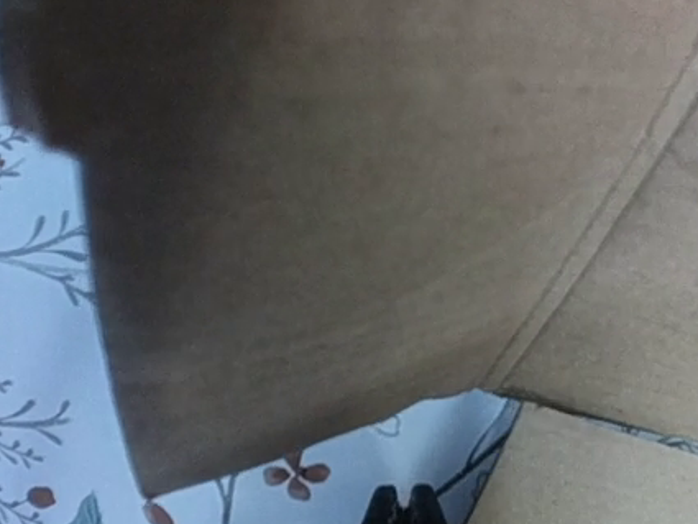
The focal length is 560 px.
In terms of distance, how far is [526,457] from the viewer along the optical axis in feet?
0.326

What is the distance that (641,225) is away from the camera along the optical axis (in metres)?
0.068

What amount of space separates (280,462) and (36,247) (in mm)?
69

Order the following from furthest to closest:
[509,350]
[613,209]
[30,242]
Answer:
[30,242]
[509,350]
[613,209]

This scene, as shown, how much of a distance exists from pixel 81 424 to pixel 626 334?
0.356ft

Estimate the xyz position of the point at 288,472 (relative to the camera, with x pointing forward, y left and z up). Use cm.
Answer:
(10.5, 1.2, -4.1)

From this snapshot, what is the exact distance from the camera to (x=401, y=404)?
102 millimetres

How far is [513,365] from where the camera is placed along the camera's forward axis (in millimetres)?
93

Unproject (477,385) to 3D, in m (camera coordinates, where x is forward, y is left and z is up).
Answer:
(0.100, -0.023, -0.023)

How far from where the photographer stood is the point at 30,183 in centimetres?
11.1

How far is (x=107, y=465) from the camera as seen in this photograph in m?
0.109

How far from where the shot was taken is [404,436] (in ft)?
0.339

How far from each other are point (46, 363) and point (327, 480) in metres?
0.065

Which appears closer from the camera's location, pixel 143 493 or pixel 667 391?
pixel 667 391

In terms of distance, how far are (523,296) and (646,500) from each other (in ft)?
0.184

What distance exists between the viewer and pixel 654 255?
0.070m

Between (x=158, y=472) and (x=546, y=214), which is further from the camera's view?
(x=158, y=472)

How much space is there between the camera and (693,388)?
8.4 centimetres

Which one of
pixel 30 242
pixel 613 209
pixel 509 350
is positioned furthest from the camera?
pixel 30 242

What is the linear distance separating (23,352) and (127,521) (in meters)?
0.043

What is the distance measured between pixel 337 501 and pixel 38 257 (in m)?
0.081

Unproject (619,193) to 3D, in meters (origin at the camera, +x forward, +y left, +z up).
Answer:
(0.066, -0.035, 0.009)

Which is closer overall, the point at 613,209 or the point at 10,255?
the point at 613,209
